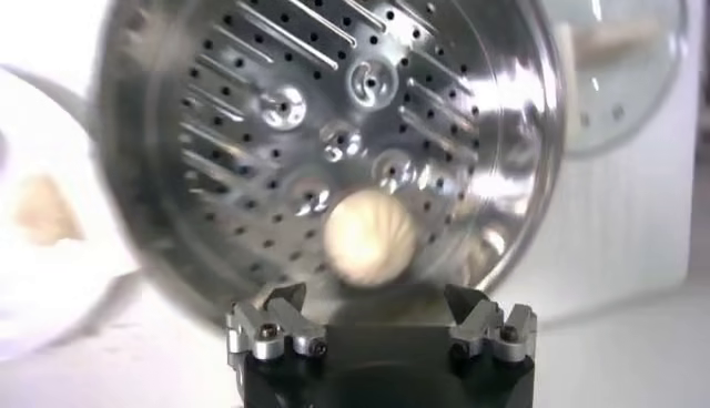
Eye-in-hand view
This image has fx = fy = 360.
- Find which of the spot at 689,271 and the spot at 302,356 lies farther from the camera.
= spot at 689,271
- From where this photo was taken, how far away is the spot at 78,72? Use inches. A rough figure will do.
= 15
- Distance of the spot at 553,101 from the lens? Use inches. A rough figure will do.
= 11
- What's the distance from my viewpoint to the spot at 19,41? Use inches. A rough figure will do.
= 15
